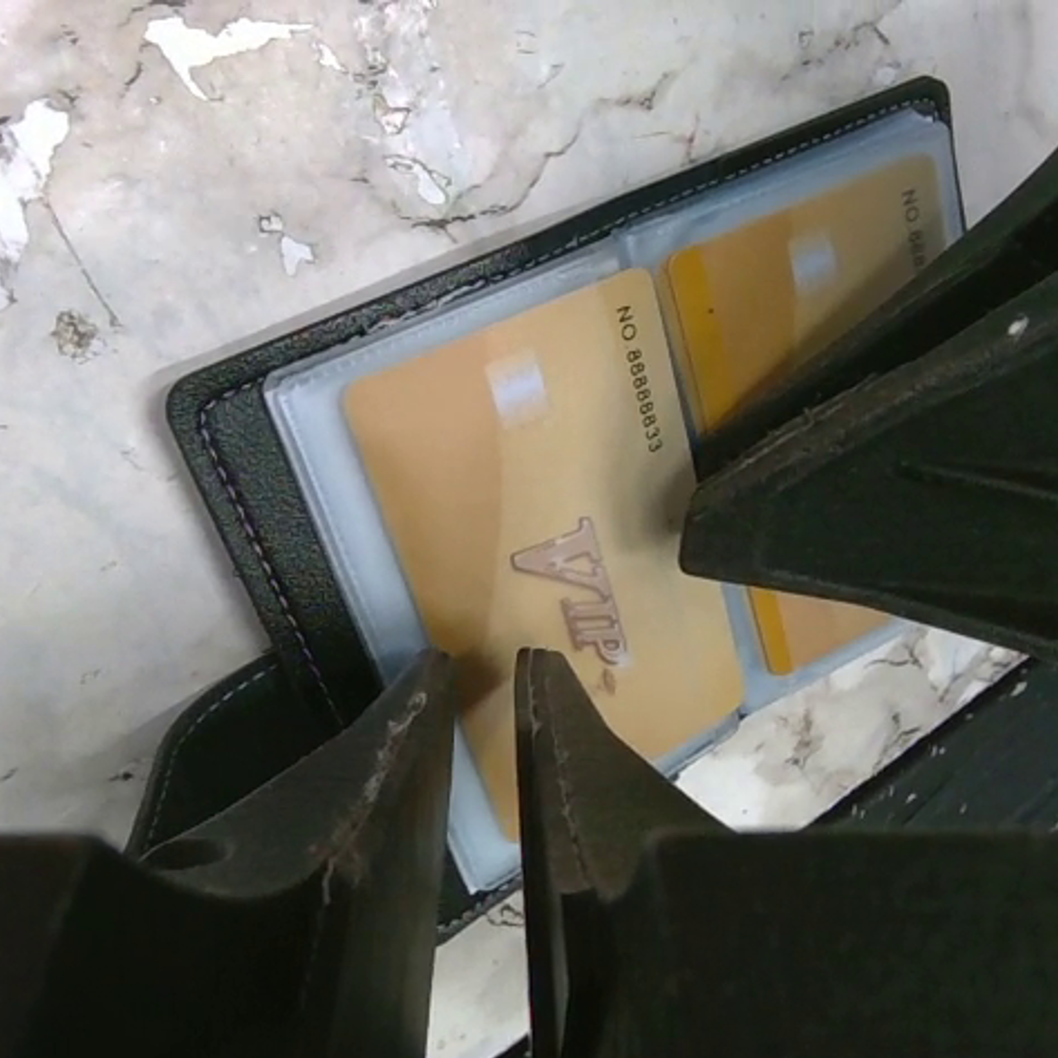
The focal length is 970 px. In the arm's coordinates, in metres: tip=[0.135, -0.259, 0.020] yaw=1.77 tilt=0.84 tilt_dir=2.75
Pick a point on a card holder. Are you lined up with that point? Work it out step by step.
Card holder: pixel (227, 482)
Spot straight below the gripper: (473, 662)
Error right in the image ≈ -0.036 m
Error up in the image ≈ 0.031 m
Image right, in the arm's axes = (cos(yaw), sin(yaw)) = (cos(1.77), sin(1.77)) = (-0.198, 0.980)
Image up, in the arm's axes = (-sin(yaw), cos(yaw)) = (-0.980, -0.198)
Move = error right * image right + error up * image up = -0.036 * (-0.198, 0.980) + 0.031 * (-0.980, -0.198) = (-0.023, -0.041) m
Goal = tip + move = (0.135, -0.259) + (-0.023, -0.041) = (0.112, -0.300) m
Length of the move = sqrt((-0.023)^2 + (-0.041)^2) = 0.047 m
Lined up (within 0.02 m)? 0.047 >= 0.02, so no
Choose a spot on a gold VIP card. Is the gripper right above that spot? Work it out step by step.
Gold VIP card: pixel (540, 493)
Spot straight below the gripper: (473, 662)
Error right in the image ≈ 0.011 m
Error up in the image ≈ 0.026 m
Image right, in the arm's axes = (cos(yaw), sin(yaw)) = (cos(1.77), sin(1.77)) = (-0.198, 0.980)
Image up, in the arm's axes = (-sin(yaw), cos(yaw)) = (-0.980, -0.198)
Move = error right * image right + error up * image up = 0.011 * (-0.198, 0.980) + 0.026 * (-0.980, -0.198) = (-0.028, 0.006) m
Goal = tip + move = (0.135, -0.259) + (-0.028, 0.006) = (0.107, -0.253) m
Length of the move = sqrt((-0.028)^2 + 0.006^2) = 0.029 m
Lined up (within 0.02 m)? 0.029 >= 0.02, so no
